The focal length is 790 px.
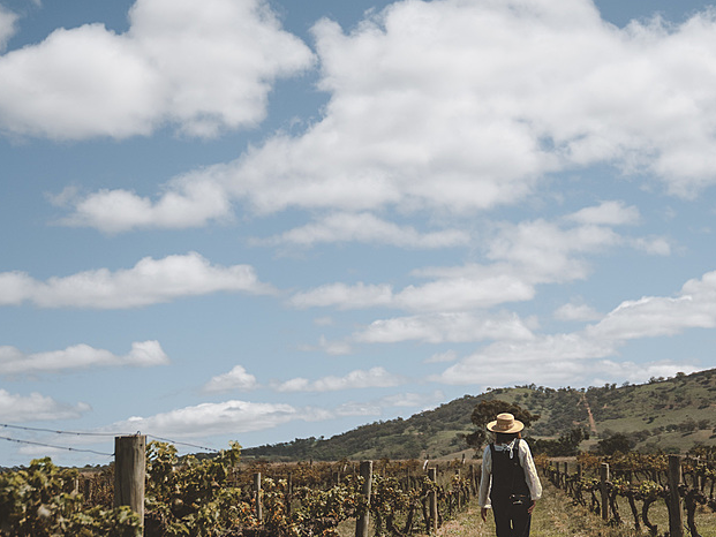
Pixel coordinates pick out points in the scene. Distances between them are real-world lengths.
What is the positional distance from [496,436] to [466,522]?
20593mm

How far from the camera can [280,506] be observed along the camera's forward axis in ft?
39.5

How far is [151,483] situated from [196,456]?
2.11 ft

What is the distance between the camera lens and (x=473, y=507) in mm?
42314

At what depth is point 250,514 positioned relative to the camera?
10.9 m

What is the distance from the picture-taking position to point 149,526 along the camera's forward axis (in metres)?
8.53

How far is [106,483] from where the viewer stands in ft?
156

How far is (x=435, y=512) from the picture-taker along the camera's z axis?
26516mm

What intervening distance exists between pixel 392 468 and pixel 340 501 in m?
44.6

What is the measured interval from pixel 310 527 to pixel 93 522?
5852mm

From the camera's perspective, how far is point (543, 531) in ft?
84.1

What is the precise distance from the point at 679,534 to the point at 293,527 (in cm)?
789

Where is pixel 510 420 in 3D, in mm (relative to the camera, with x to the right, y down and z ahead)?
(2490, 2486, 12636)

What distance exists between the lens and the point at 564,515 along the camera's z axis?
107 ft

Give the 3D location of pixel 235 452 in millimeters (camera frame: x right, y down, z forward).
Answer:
(-1293, 2078, 9359)

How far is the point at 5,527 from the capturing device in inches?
257

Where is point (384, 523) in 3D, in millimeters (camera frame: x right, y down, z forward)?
(761, 6354, 19955)

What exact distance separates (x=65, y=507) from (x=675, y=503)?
39.0 ft
